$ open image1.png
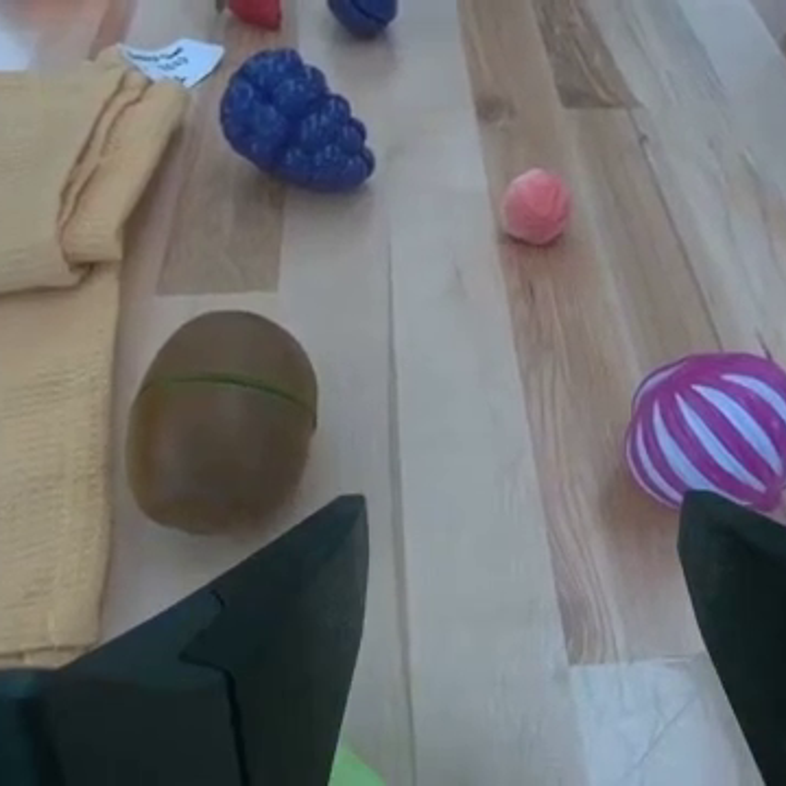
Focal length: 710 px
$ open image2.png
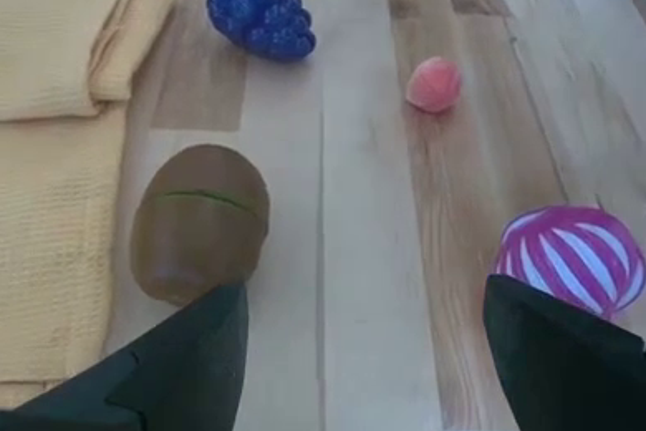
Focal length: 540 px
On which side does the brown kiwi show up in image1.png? left
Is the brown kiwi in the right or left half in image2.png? left
